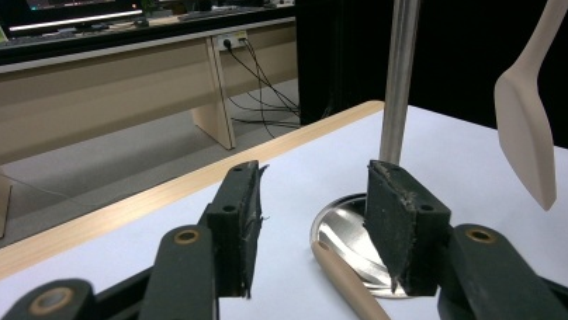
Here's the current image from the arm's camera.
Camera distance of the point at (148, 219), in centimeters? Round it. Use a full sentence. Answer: The camera is separated from the point at (148, 219) by 37 centimeters.
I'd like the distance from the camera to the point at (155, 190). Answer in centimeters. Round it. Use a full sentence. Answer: In camera coordinates, the point at (155, 190) has a depth of 45 centimeters.
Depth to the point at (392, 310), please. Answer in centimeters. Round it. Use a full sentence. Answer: The point at (392, 310) lies at roughly 25 centimeters from the camera.
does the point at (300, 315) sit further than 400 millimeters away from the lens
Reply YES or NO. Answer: NO
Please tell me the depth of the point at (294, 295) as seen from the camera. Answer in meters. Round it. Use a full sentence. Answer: The range from the camera to the point at (294, 295) is 0.27 meters.
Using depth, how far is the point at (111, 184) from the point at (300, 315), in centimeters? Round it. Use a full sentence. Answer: The actual distance between the point at (111, 184) and the point at (300, 315) is close to 165 centimeters.
